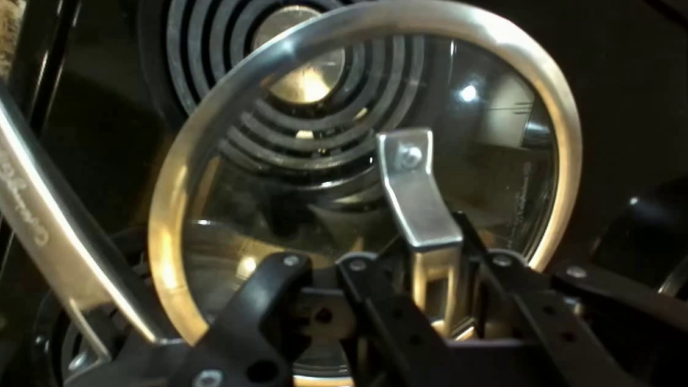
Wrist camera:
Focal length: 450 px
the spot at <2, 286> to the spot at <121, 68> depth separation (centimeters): 4.2
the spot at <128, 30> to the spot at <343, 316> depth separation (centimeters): 15.0
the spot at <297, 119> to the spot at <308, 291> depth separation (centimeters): 15.9
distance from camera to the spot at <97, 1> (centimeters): 25.5
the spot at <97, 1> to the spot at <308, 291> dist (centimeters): 23.3
